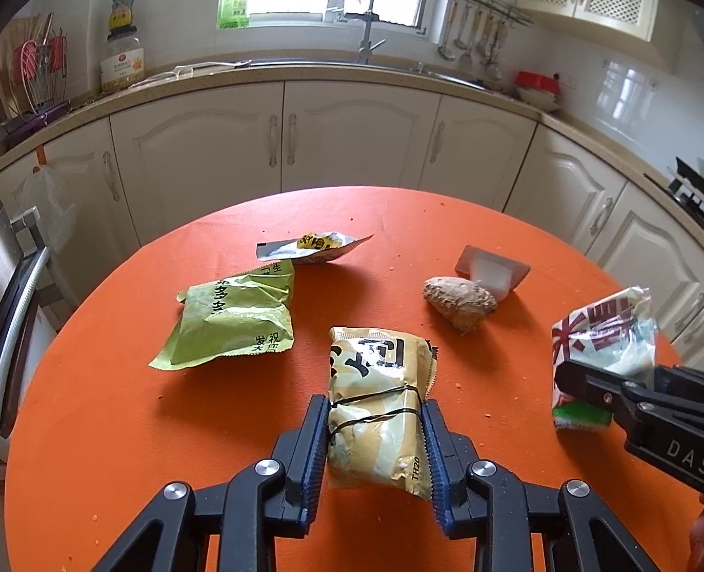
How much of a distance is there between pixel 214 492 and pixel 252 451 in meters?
0.077

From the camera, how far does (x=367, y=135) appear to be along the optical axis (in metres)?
0.746

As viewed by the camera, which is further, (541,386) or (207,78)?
(207,78)

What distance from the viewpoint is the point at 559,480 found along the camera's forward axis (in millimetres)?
134

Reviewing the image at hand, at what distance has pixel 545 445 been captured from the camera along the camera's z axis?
0.493 ft

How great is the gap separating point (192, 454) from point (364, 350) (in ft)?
0.343

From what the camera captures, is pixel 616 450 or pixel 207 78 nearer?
pixel 616 450

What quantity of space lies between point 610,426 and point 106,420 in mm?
331

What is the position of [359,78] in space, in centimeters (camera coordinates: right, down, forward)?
(0.8, -47.6, 63.5)

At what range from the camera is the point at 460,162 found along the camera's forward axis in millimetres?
891

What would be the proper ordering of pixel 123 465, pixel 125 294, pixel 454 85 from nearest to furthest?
pixel 123 465, pixel 125 294, pixel 454 85

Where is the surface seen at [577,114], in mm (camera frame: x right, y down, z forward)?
(1054, -879, 1133)

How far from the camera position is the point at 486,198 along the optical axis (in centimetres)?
102.9

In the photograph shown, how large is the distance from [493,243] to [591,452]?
0.223 meters

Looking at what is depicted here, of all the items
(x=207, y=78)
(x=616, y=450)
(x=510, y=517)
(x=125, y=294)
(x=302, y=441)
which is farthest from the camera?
(x=207, y=78)

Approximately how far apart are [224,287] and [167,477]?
0.355 feet

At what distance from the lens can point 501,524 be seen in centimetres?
5.0

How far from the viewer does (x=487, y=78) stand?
119.9cm

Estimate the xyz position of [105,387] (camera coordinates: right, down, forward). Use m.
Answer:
(-0.156, 0.056, 0.153)

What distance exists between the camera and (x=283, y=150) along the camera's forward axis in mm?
703

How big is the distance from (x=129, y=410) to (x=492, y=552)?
0.188m

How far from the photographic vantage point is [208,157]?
0.642m

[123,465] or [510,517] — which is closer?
[510,517]
